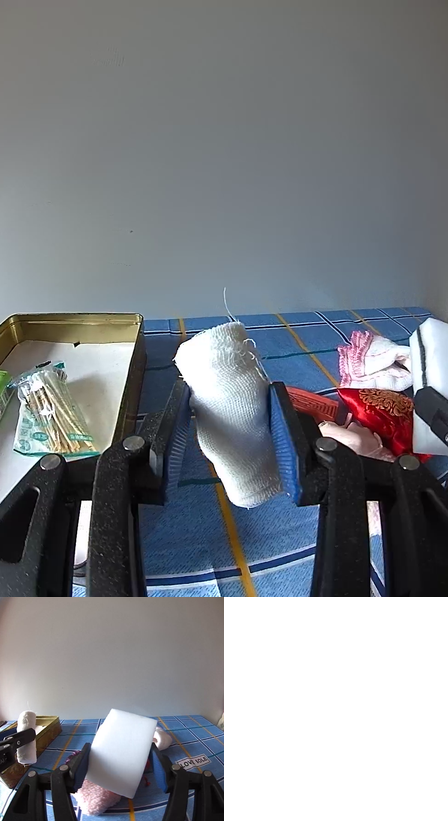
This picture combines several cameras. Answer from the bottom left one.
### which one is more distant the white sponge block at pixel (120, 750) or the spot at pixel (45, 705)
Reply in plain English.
I'd go with the spot at pixel (45, 705).

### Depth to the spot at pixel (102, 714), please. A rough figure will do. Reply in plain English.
Roughly 46 cm.

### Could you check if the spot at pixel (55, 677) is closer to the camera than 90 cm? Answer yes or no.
Yes.

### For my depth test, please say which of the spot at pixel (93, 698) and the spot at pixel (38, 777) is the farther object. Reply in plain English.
The spot at pixel (93, 698) is deeper.

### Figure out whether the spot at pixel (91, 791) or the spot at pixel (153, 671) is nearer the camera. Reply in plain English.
That's the spot at pixel (91, 791).

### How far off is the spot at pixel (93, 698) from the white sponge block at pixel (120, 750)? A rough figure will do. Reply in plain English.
Roughly 36 cm.

